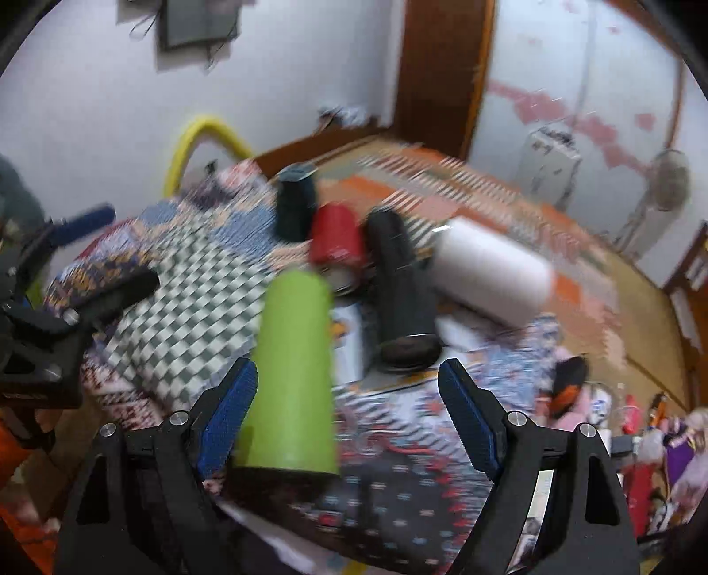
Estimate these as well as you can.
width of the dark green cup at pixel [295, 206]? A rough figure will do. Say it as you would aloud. fifty-six millimetres
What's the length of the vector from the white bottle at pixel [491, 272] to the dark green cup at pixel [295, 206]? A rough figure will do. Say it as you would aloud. two hundred forty-three millimetres
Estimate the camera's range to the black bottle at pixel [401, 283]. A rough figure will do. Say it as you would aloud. two hundred thirty-two millimetres
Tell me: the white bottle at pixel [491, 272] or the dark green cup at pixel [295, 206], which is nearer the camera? the white bottle
